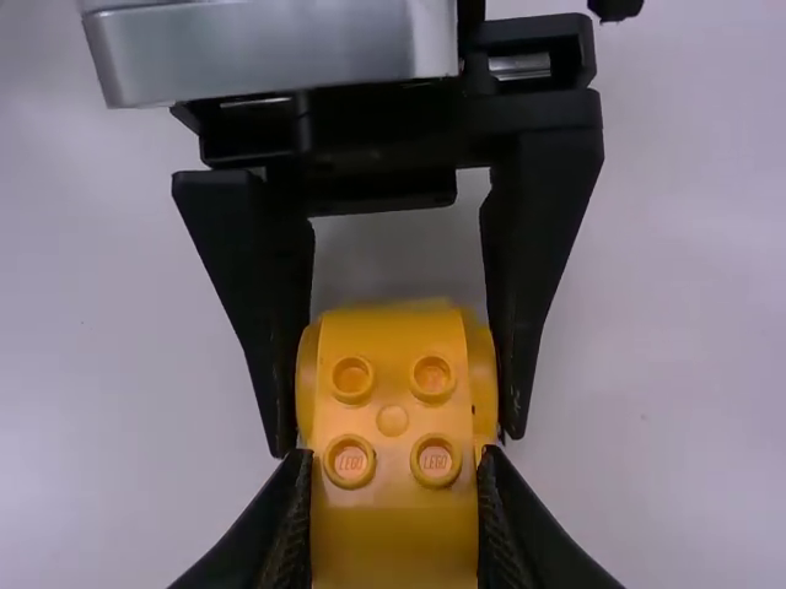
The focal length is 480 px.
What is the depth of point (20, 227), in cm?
19.7
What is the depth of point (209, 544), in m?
0.136
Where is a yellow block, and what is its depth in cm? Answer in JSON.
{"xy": [397, 381], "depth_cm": 9.8}
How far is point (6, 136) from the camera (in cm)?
22.5
